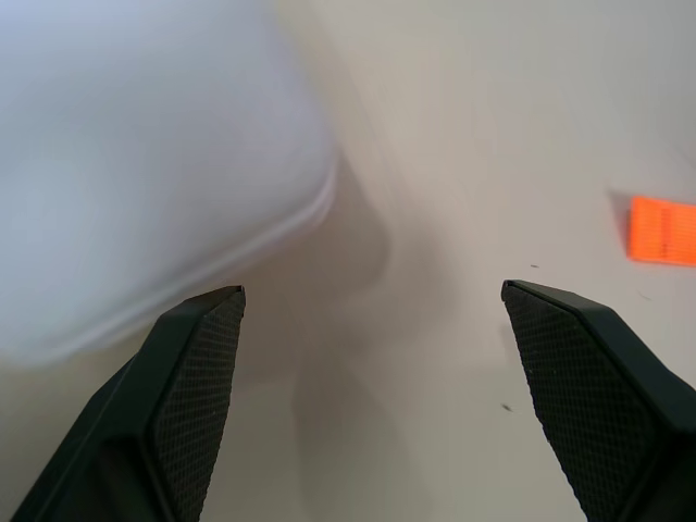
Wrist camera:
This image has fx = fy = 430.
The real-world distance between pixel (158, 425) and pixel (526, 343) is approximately 7.3 centimeters.
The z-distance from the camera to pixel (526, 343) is 9.2 centimeters.
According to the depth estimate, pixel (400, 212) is 13.1 centimeters from the camera.
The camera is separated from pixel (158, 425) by 5.7 centimeters.
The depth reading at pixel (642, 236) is 14.5 centimeters.
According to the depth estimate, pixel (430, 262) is 12.9 centimeters from the camera.
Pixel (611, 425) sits 6.6 centimeters from the camera.
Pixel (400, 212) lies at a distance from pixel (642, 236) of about 8.6 centimeters.
